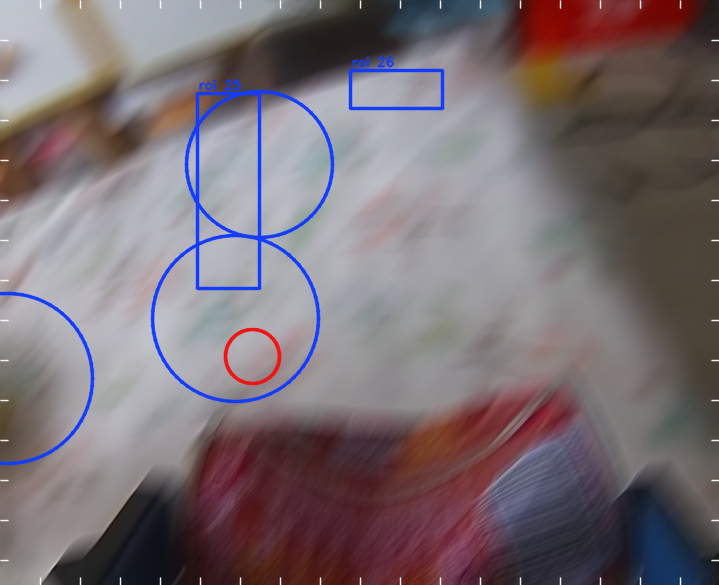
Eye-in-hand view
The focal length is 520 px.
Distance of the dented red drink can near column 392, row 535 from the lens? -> The camera sees the dented red drink can near column 392, row 535 at a depth of 9.7 cm.
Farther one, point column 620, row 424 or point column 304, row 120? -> When point column 620, row 424 and point column 304, row 120 are compared by camera distance, the farther is point column 304, row 120.
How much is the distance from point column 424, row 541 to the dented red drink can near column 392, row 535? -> As the crow flies, point column 424, row 541 to the dented red drink can near column 392, row 535 is 0.6 cm.
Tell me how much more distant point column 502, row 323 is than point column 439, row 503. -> Taking point column 439, row 503 as the reference, point column 502, row 323 is farther away by 14.3 cm.
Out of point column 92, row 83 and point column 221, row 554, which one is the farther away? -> Looking at point column 92, row 83 and point column 221, row 554, the one further back is point column 92, row 83.
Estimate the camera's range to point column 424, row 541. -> The depth of point column 424, row 541 is 9.5 cm.
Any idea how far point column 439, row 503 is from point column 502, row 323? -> The real-world distance between point column 439, row 503 and point column 502, row 323 is approximately 15.2 cm.
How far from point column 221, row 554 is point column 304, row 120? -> distance from point column 304, row 120 to point column 221, row 554 is roughly 30.6 cm
